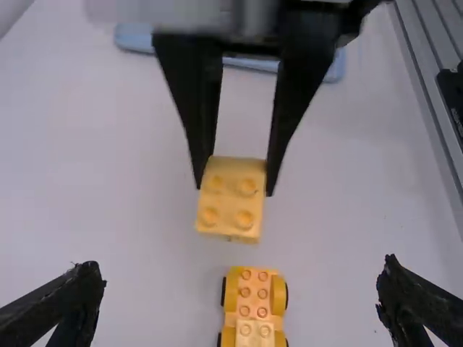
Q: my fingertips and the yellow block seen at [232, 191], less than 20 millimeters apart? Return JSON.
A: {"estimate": false}
